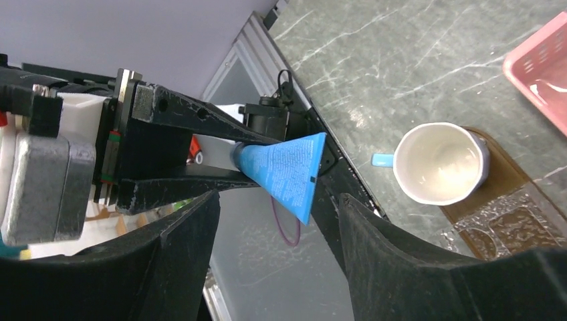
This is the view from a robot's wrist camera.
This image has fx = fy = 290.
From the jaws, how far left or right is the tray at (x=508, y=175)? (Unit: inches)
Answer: 10.3 in to the right
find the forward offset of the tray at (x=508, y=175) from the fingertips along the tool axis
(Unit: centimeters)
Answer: 12.1 cm
